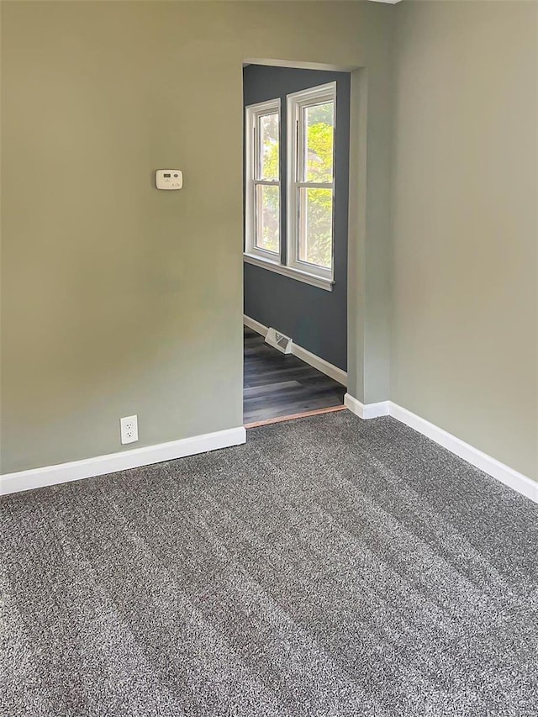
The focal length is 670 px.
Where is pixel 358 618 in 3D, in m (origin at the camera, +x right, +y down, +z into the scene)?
(0.30, 0.88, 2.28)

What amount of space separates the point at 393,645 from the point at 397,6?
3.15 metres

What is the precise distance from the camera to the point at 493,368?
127 inches

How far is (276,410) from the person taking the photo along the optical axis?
164 inches

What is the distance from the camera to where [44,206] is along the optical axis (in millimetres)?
2955

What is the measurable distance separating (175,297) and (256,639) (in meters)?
1.74

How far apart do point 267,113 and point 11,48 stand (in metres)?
3.10

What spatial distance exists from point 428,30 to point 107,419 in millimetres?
2533

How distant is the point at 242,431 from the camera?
12.1ft

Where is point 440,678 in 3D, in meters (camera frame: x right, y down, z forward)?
(0.51, 0.96, 2.00)

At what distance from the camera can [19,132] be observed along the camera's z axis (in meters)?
2.85

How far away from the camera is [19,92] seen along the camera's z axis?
2.82 m

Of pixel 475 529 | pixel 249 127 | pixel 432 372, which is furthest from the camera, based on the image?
pixel 249 127

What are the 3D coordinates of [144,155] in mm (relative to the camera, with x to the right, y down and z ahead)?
(-583, -946, 3127)

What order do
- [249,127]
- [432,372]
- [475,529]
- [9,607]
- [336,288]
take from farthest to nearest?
[249,127]
[336,288]
[432,372]
[475,529]
[9,607]

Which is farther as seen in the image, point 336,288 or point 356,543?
point 336,288

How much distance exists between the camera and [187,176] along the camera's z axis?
324 centimetres

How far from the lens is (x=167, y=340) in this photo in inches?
133

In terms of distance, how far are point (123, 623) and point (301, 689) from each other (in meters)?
0.66

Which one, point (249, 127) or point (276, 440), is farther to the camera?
point (249, 127)

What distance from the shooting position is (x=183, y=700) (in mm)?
1932

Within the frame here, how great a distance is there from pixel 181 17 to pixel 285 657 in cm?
273
